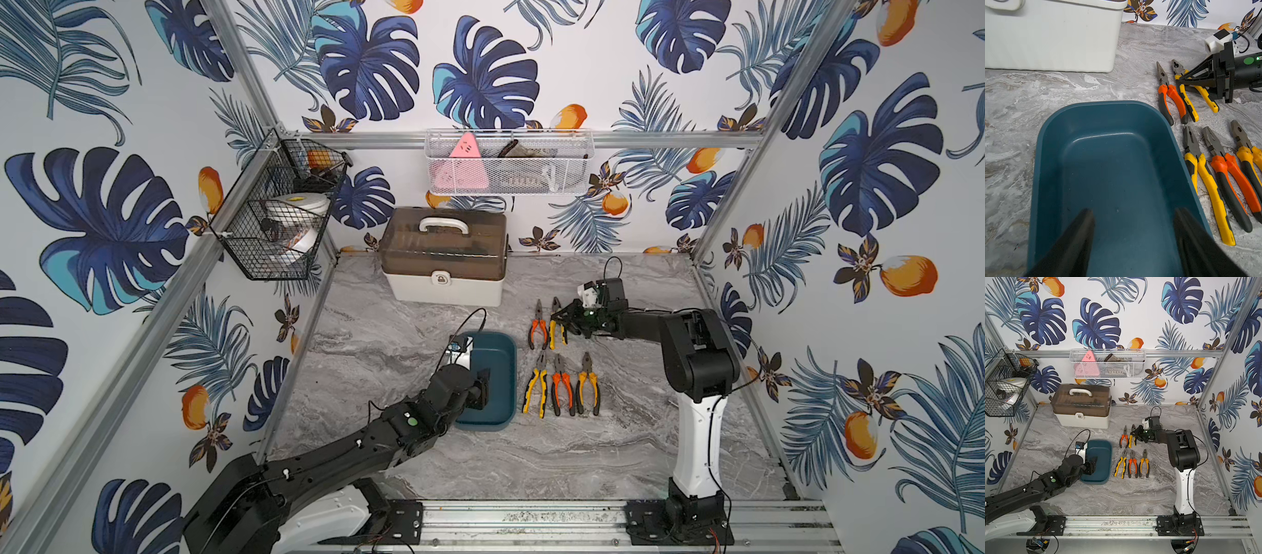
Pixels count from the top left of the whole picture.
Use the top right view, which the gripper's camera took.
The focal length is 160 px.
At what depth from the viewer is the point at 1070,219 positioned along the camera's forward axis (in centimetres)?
19.9

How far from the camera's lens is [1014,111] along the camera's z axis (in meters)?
0.26

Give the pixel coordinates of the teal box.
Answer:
[1108, 105]

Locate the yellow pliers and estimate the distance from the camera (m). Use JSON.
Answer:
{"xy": [1184, 94], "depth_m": 0.320}

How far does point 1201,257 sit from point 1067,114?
0.643ft

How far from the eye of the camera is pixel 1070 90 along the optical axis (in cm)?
29.6

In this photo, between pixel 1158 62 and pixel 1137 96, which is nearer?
pixel 1137 96

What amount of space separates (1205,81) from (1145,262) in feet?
0.99

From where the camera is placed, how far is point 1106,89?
0.31m

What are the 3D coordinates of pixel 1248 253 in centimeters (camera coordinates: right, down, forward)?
(17.4, 15.0, 21.1)

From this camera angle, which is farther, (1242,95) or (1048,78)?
(1242,95)

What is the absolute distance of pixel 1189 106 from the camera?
0.30 metres

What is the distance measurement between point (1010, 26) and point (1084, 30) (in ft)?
0.34

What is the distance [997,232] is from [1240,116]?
459mm

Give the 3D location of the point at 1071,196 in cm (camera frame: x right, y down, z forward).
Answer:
(-6.6, 7.0, 21.0)

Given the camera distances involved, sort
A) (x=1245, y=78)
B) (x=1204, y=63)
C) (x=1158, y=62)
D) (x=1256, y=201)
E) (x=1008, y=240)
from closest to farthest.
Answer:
(x=1008, y=240), (x=1256, y=201), (x=1245, y=78), (x=1204, y=63), (x=1158, y=62)

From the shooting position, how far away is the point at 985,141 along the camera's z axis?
0.23 metres

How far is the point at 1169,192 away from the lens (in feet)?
0.73

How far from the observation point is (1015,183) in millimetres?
212
